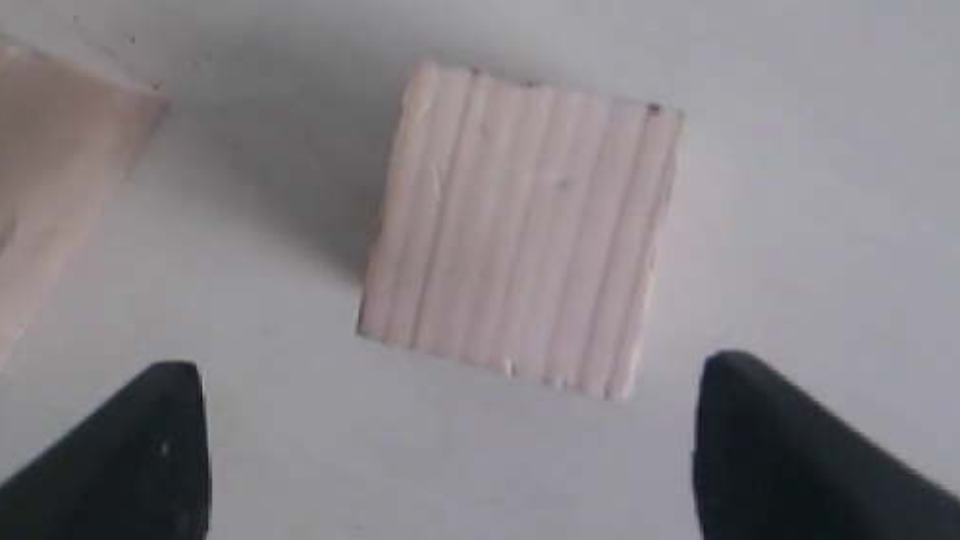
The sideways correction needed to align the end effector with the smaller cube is 0.5 inches to the right.
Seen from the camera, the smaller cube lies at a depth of 6.3 inches.
